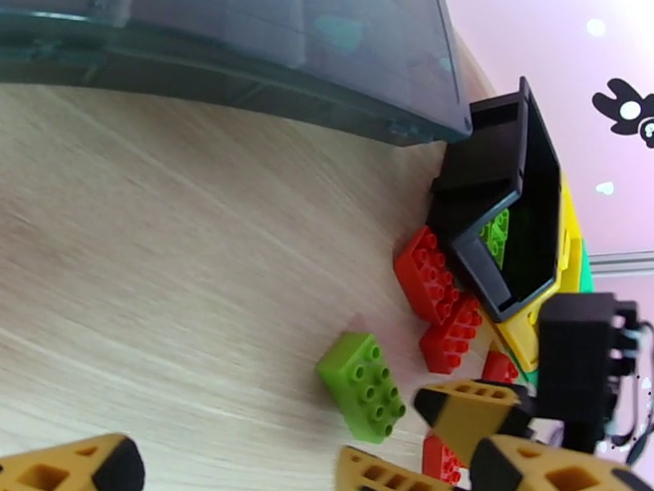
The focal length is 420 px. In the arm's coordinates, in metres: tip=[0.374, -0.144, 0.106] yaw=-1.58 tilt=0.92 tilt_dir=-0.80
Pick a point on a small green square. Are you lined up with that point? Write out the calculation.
Small green square: at (354, 370)
Going straight down, the gripper lands at: (149, 392)
Gap right in the image ≈ 0.103 m
Gap up in the image ≈ 0.003 m
Image right, in the arm's axes = (cos(yaw), sin(yaw)) = (cos(-1.58), sin(-1.58)) = (-0.009, -1.000)
Image up, in the arm's axes = (-sin(yaw), cos(yaw)) = (1.000, -0.009)
Move = gap right * image right + gap up * image up = 0.103 * (-0.009, -1.000) + 0.003 * (1.000, -0.009) = (0.002, -0.103) m
Target = tip + move = (0.374, -0.144) + (0.002, -0.103) = (0.376, -0.247) m
Distance to move = sqrt(0.002^2 + (-0.103)^2) = 0.103 m
Lined up (within 0.02 m)? 0.103 >= 0.02, so no
